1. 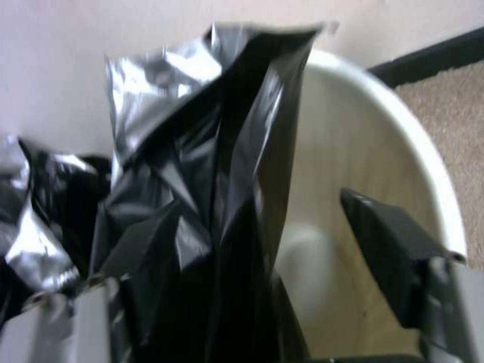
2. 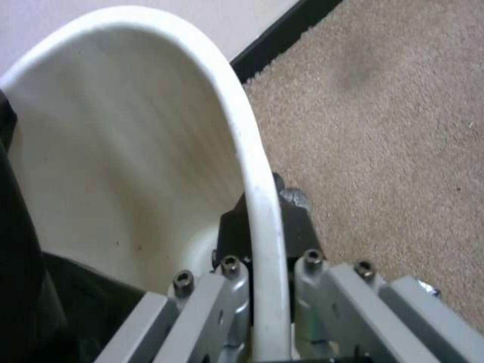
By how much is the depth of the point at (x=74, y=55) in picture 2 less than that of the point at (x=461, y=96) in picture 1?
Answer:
25.5 cm.
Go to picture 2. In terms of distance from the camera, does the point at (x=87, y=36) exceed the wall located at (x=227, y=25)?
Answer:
No.
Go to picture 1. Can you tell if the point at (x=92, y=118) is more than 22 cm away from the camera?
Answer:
Yes.
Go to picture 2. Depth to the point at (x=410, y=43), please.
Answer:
~38.4 cm.
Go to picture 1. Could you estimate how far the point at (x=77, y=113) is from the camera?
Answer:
~50.0 cm.
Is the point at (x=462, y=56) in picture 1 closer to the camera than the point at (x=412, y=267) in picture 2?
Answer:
No.
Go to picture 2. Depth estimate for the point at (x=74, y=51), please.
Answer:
~16.0 cm.
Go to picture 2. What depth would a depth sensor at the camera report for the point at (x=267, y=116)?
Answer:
~43.3 cm.
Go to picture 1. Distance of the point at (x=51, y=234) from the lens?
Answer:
~44.0 cm.
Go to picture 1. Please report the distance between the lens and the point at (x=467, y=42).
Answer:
~42.6 cm.
